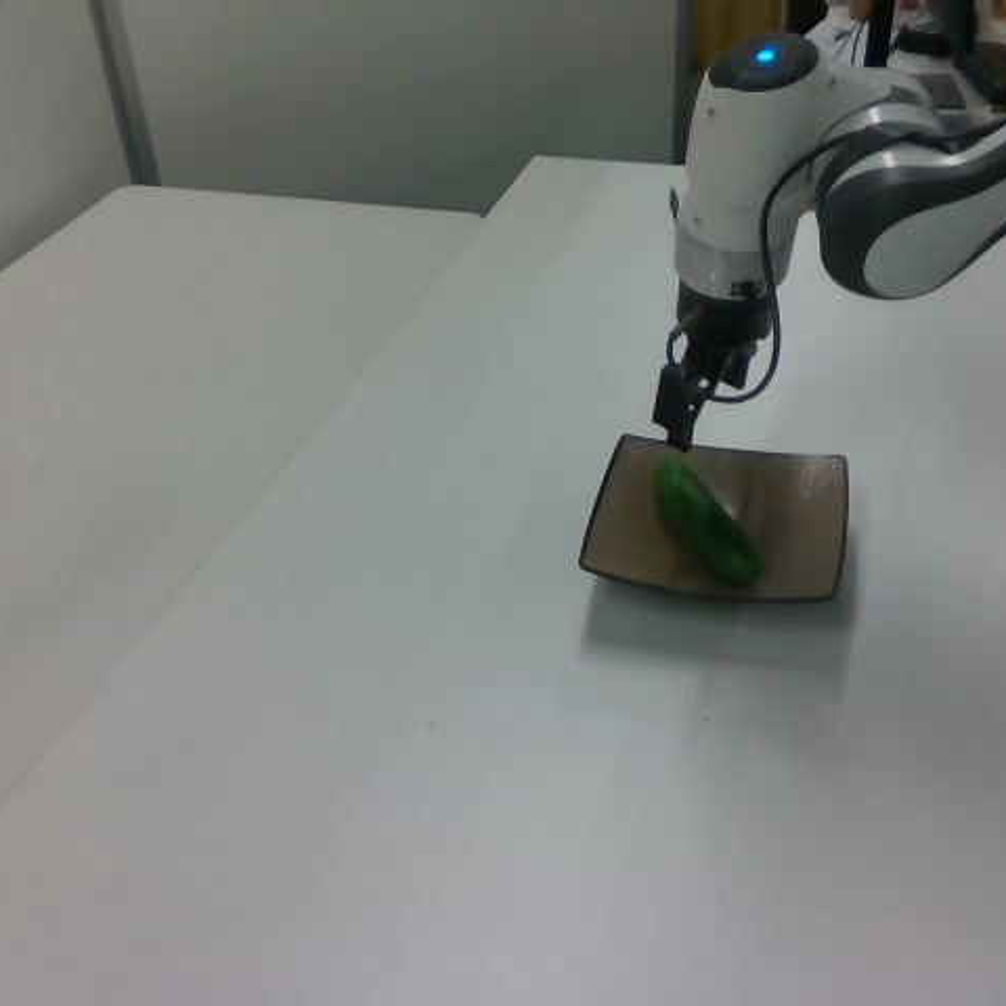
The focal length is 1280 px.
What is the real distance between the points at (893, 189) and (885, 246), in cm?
3.6
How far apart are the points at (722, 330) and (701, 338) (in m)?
0.02
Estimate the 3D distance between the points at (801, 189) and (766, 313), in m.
0.12
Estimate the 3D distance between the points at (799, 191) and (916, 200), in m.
0.12
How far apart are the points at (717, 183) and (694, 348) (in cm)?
16.6
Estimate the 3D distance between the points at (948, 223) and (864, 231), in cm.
5.1
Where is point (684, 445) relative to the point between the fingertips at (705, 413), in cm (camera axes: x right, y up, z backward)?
-2.4, -2.9, 3.2
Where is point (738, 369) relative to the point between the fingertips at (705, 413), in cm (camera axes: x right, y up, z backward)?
3.0, 3.9, -0.3
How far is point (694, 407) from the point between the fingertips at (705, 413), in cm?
7.4
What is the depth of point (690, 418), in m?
1.06
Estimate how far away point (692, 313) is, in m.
1.00
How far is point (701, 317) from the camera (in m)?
1.00
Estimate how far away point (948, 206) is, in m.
0.81
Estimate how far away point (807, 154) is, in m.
0.89
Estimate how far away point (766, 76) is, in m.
0.85
